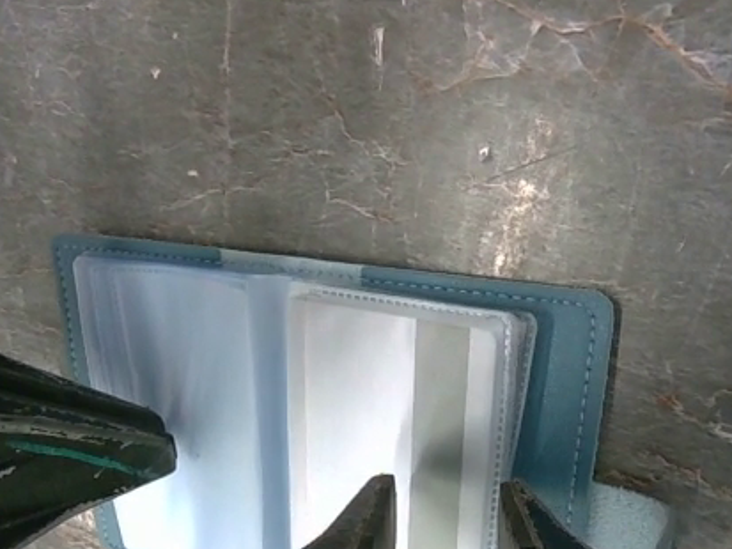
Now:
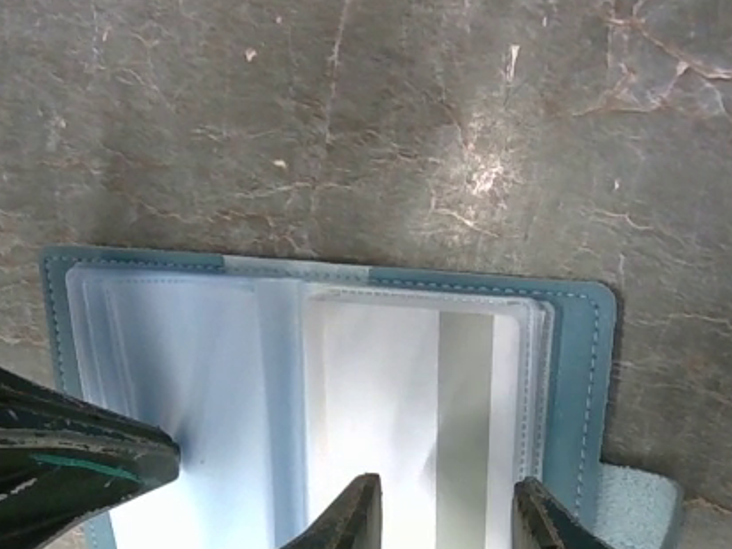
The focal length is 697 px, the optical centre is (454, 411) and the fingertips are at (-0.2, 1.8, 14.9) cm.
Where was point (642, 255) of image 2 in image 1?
[523, 224]
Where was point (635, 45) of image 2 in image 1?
[489, 10]
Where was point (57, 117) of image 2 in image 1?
[9, 154]
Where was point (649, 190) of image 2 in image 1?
[521, 156]
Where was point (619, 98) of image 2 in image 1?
[481, 66]
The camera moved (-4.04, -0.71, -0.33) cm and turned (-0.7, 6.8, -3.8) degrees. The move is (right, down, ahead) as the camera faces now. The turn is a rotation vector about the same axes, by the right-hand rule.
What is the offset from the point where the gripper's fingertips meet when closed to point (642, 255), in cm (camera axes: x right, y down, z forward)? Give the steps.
In image 1: (523, 224)
Lens distortion: small
Without the rotation = (523, 224) rotated by (0.7, -6.8, 3.8) degrees = (453, 218)
Parallax in x = 453 − 642 = -189 px
Pixels from centre = 453 − 454 = -1 px
Depth = (focal length × move right − pixels from centre × move ahead) / parallax = (697 × (-4.04) − (-1) × (-0.33)) / (-189) = (-2815.88 − 0.33) / (-189) = -2816.21 / (-189) = 14.9 cm
Right of the camera = (x − centre x) × depth / focal length = (642 − 454) × 14.9 / 697 = 4.0 cm
Down from the camera = (y − centre y) × depth / focal length = (255 − 411) × 14.9 / 697 = -3.3 cm
Offset = (right, down, depth) − fingertips = (4.0, -3.3, 14.9) − (-0.2, 1.8, 14.9) = (4.2, -5.1, 0.0) cm
Between the fingers? no
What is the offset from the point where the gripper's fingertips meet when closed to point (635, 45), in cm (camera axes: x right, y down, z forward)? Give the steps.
In image 1: (489, 10)
Lens distortion: small
Without the rotation = (489, 10) rotated by (0.7, -6.8, 3.8) degrees = (433, 0)
Parallax in x = 433 − 635 = -202 px
Pixels from centre = 433 − 454 = -21 px
Depth = (focal length × move right − pixels from centre × move ahead) / parallax = (697 × (-4.04) − (-21) × (-0.33)) / (-202) = (-2815.88 − 6.93) / (-202) = -2822.81 / (-202) = 14.0 cm
Right of the camera ≈ 3.7 cm
Down from the camera ≈ -7.5 cm
Offset = (right, down, depth) − fingertips = (3.7, -7.5, 14.0) − (-0.2, 1.8, 14.9) = (3.9, -9.3, -0.9) cm
Between the fingers? no
